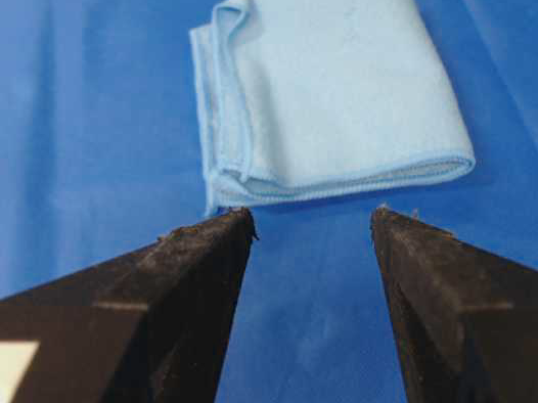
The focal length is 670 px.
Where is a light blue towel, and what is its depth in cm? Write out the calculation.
Position in the image: (325, 96)
Endpoints: (197, 105), (445, 73)
Apparent span = sqrt((445 - 197)**2 + (105 - 73)**2) = 250 px
True span ~ 14.7 cm
Distance = focal length * true span / apparent span = 670 * 14.7 / 250 = 39.4 cm
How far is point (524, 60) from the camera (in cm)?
42.4
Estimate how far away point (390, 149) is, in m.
0.360
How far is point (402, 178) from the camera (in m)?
0.360
